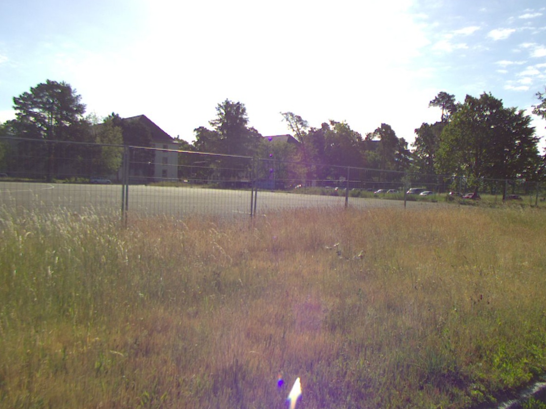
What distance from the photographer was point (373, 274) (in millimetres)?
6404

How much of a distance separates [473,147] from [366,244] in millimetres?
51036

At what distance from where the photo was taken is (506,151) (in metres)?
47.7

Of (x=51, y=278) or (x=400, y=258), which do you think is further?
(x=400, y=258)

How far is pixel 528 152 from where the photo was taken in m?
48.2

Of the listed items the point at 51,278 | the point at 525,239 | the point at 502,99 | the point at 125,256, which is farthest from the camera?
the point at 502,99

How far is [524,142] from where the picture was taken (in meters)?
47.2

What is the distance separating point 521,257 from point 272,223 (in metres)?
4.28

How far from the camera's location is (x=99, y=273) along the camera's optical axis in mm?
4747

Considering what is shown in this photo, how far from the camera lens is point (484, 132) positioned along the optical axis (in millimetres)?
51342

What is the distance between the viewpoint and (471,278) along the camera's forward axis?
620 cm

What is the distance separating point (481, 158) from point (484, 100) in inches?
233

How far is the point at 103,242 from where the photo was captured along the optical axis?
577cm

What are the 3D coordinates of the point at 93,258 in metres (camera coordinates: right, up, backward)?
(-1.86, -0.54, -5.00)

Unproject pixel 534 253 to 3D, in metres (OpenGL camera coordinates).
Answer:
(4.33, -0.78, -8.00)

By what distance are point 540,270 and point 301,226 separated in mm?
4117

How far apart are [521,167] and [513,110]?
5.92 meters

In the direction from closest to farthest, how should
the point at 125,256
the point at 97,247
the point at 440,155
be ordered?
the point at 125,256
the point at 97,247
the point at 440,155

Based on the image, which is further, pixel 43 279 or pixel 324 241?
pixel 324 241

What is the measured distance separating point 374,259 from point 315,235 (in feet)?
8.72

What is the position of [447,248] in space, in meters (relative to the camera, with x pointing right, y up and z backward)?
(2.97, -0.73, -8.26)

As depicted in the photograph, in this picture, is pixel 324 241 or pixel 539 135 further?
pixel 539 135

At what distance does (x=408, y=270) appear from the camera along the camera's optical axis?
257 inches
